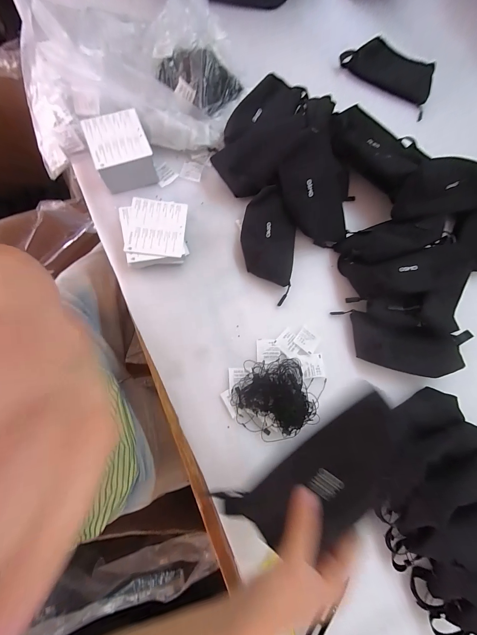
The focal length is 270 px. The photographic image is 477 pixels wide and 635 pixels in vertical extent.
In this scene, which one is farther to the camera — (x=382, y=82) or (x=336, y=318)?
(x=382, y=82)

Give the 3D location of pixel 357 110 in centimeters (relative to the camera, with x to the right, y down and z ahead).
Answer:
(24.0, -41.7, 55.9)

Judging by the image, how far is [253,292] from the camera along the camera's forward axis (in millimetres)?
469

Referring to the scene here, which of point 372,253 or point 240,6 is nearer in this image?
point 372,253

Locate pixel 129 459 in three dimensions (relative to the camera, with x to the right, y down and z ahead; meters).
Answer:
(-0.172, 0.225, 0.421)

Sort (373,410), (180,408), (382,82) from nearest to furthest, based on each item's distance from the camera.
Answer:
1. (180,408)
2. (373,410)
3. (382,82)

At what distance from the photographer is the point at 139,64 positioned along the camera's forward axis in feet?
1.514

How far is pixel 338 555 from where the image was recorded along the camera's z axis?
0.774 ft

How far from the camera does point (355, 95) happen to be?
2.129ft

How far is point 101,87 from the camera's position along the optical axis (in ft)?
1.474

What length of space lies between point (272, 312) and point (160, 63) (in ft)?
1.675

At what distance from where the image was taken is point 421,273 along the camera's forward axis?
1.437 ft

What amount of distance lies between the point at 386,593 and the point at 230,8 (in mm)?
1169

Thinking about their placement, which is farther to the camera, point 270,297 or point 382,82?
point 382,82

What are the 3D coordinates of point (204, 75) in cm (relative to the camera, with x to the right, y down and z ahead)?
(-5.9, -42.4, 48.8)

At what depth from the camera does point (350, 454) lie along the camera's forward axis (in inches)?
17.54

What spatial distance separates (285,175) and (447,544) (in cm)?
58.0

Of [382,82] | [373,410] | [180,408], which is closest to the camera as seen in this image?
[180,408]

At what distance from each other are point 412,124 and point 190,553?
3.342 ft

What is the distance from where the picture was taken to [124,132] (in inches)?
18.12

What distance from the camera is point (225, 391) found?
16.46 inches

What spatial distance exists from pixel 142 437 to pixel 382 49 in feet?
3.093

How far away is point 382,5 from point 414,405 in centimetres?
86.1
